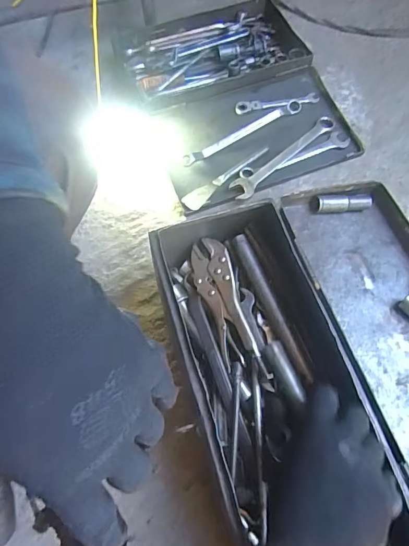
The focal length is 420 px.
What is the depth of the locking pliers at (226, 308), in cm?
51.3
